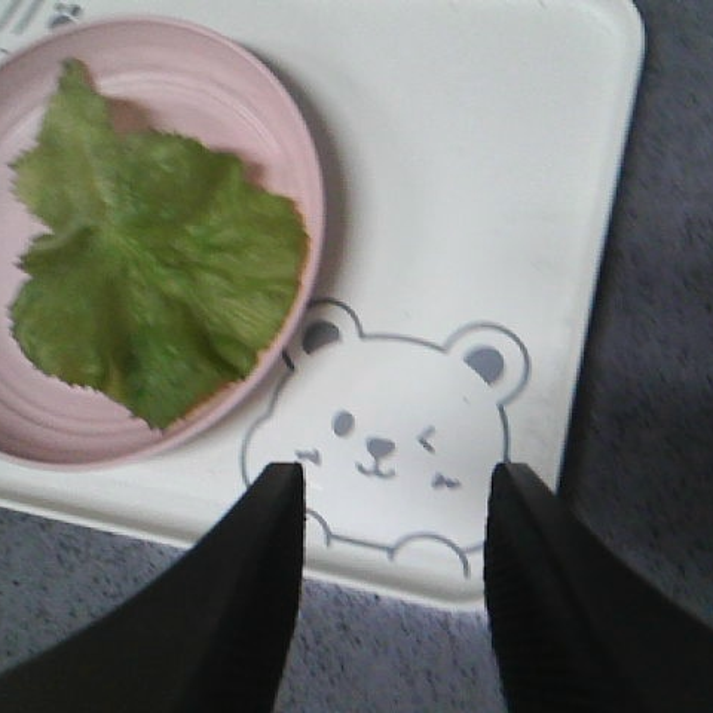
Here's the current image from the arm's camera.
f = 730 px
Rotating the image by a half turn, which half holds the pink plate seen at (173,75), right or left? right
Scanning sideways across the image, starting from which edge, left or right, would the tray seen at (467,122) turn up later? left
